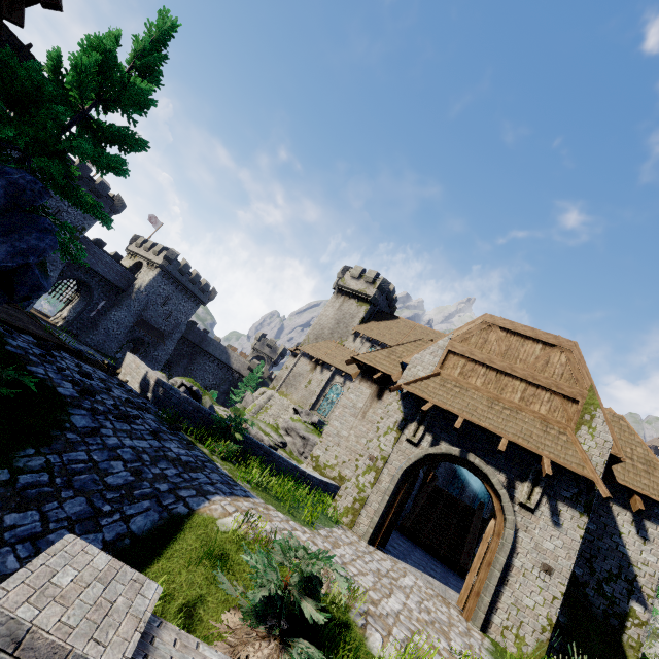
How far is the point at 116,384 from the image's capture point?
32.0 feet

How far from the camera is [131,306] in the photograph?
46.7 metres

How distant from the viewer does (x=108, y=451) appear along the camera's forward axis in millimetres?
6223

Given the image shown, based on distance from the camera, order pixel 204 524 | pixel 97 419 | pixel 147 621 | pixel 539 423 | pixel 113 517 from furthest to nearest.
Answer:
pixel 539 423 > pixel 97 419 > pixel 204 524 > pixel 113 517 > pixel 147 621

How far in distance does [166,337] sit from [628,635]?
56.3m

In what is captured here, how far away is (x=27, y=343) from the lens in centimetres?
809

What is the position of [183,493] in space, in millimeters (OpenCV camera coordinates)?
(-2651, 2989, 5996)

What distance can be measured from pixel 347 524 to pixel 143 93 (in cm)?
1440

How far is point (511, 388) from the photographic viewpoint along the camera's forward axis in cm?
1123

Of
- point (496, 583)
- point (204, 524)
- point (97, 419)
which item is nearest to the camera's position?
point (204, 524)

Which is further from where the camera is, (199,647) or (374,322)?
(374,322)

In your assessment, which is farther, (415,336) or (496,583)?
(415,336)

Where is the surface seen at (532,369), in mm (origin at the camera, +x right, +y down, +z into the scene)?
(6972, 1359, 11297)

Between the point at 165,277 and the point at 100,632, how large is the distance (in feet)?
176

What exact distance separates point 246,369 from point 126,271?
81.3ft

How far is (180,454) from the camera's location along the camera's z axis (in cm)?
747

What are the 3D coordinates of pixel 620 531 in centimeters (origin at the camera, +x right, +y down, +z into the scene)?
(962, 669, 1090)

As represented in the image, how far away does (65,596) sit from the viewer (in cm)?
240

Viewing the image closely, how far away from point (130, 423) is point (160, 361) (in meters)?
50.8

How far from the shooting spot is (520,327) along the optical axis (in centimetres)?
1202

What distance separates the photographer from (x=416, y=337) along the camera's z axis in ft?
134

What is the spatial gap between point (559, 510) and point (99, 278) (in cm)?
5403

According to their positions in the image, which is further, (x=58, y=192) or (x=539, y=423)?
(x=539, y=423)
